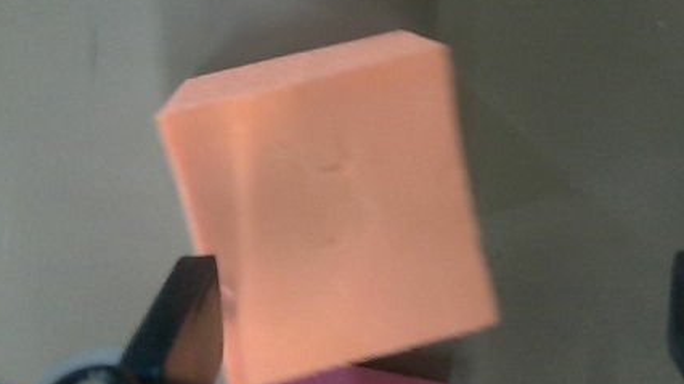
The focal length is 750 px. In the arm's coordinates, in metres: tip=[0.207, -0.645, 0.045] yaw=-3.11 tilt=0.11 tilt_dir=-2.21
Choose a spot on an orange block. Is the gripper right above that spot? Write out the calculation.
Orange block: pixel (318, 167)
Going straight down, the gripper lands at: (444, 271)
Gap right in the image ~ -0.025 m
Gap up in the image ~ 0.024 m
Image right, in the arm's axes = (cos(yaw), sin(yaw)) = (cos(-3.11), sin(-3.11)) = (-1.000, -0.032)
Image up, in the arm's axes = (-sin(yaw), cos(yaw)) = (0.032, -1.000)
Move = gap right * image right + gap up * image up = -0.025 * (-1.000, -0.032) + 0.024 * (0.032, -1.000) = (0.026, -0.023) m
New position = tip + move = (0.207, -0.645) + (0.026, -0.023) = (0.233, -0.668) m
Distance to move = sqrt(0.026**2 + (-0.023)**2) = 0.035 m
Lined up (within 0.02 m)? 0.035 >= 0.02, so no
